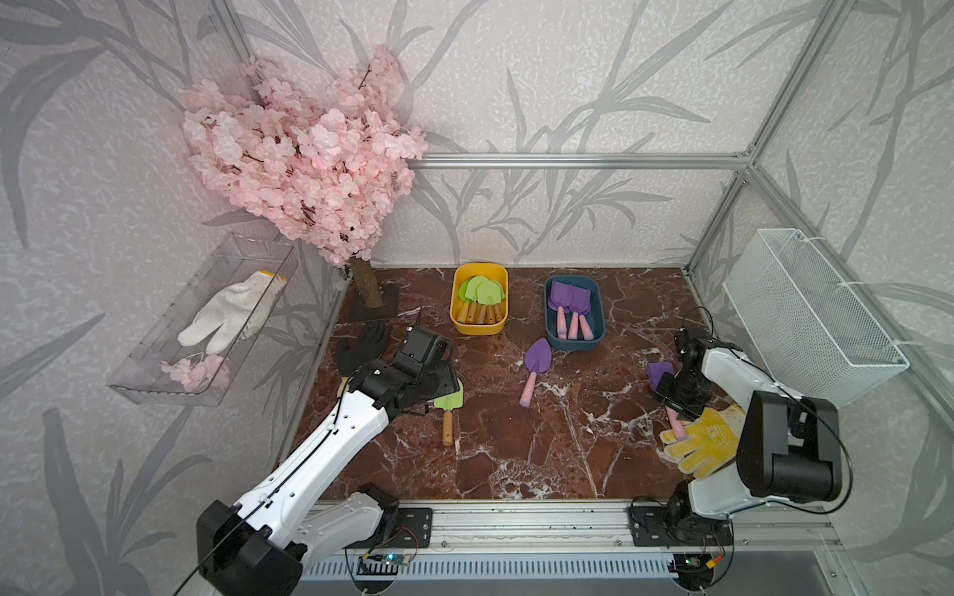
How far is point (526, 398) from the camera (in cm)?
90.3
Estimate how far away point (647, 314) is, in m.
1.113
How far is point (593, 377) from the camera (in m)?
0.979
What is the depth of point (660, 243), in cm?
121.3
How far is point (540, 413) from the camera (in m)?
0.912
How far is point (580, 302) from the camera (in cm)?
112.3
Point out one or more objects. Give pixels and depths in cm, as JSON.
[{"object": "white wire mesh basket", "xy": [804, 337], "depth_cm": 79.7}]
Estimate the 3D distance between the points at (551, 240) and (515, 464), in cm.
69.2
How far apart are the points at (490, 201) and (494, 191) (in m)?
0.039
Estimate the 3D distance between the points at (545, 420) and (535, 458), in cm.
9.2
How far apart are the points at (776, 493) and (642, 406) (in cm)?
46.3
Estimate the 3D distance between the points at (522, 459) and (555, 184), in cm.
73.5
